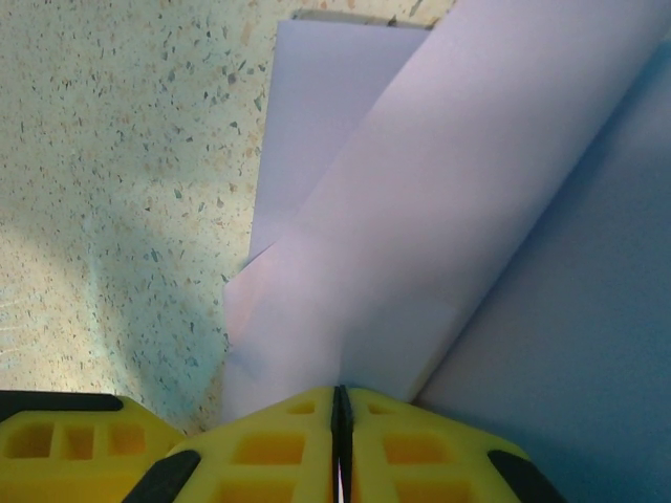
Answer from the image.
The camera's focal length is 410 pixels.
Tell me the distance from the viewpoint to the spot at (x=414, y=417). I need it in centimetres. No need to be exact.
7cm
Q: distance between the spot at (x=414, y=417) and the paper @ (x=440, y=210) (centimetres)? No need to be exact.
4cm
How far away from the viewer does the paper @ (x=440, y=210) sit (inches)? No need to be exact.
3in
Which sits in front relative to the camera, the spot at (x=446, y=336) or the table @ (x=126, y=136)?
The spot at (x=446, y=336)
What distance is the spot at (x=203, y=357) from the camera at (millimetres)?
129mm
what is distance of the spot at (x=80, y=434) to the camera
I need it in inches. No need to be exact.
4in
